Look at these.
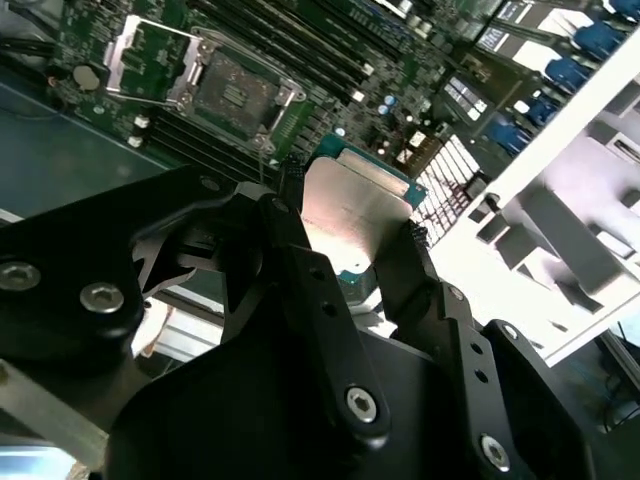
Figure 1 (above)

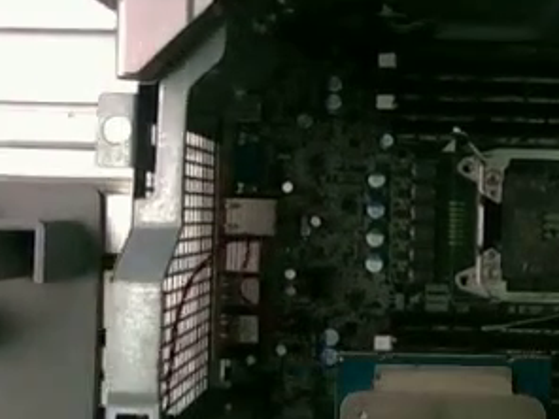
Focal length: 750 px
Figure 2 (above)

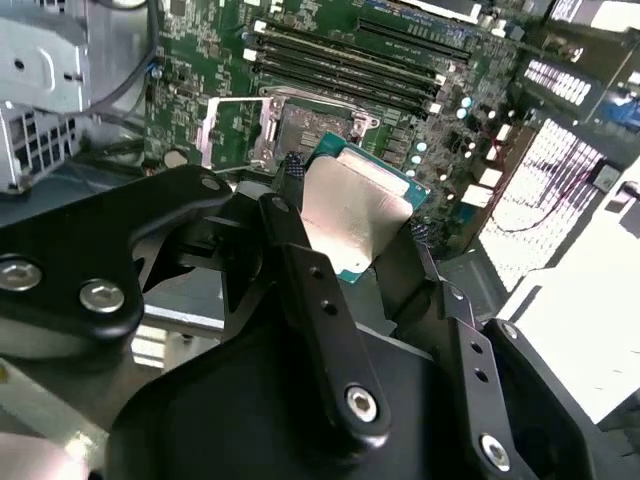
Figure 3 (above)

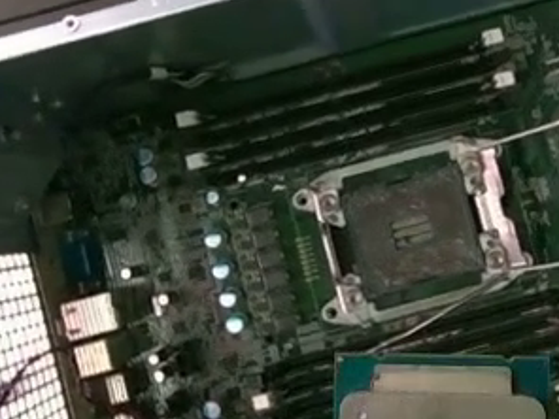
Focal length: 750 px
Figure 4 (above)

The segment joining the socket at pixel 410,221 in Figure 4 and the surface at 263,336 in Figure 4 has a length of 8.9 cm.
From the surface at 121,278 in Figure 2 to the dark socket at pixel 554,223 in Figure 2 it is 21.7 cm.
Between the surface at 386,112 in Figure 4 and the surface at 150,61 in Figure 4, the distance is 11.4 cm.
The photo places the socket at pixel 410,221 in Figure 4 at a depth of 35.3 cm.
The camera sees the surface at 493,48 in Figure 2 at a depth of 35.9 cm.
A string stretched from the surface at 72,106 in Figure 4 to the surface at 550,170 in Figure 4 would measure 21.8 cm.
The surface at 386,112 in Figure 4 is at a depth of 35.6 cm.
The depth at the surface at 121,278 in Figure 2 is 23.3 cm.
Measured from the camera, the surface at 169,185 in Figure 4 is 37.4 cm away.
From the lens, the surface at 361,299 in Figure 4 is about 35.3 cm away.
